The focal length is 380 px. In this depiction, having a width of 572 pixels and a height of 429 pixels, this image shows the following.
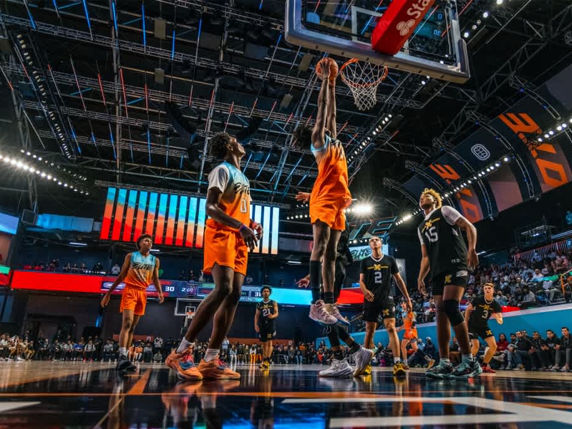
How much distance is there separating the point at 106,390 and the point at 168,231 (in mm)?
18057

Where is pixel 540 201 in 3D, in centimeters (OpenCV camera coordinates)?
(1138, -58, 1636)

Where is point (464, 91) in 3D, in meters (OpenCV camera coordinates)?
(6.05, -4.17, 12.54)

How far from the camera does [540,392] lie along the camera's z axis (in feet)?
7.88

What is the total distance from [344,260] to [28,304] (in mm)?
23719

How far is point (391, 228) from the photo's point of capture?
21912 millimetres

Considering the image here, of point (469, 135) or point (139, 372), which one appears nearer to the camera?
point (139, 372)

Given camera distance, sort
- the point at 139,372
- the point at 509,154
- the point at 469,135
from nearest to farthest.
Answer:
the point at 139,372 < the point at 509,154 < the point at 469,135

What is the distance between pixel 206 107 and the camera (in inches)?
563

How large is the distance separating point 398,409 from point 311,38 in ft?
14.7

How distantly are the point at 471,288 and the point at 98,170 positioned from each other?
19.4 metres

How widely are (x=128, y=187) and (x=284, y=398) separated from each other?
19640mm

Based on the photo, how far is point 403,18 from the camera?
4729 mm

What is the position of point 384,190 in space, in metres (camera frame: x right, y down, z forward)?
(5.59, -1.33, 21.03)

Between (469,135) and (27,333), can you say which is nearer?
(469,135)

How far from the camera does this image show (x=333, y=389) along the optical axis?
236 cm

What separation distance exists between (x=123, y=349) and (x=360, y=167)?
532 inches

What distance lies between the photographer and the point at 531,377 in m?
5.15

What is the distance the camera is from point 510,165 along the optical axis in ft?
44.6

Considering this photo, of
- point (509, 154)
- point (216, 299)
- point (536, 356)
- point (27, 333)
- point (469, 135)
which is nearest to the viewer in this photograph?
point (216, 299)

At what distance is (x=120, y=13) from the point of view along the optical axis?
11.6 m

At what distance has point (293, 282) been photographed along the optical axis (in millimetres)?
25451
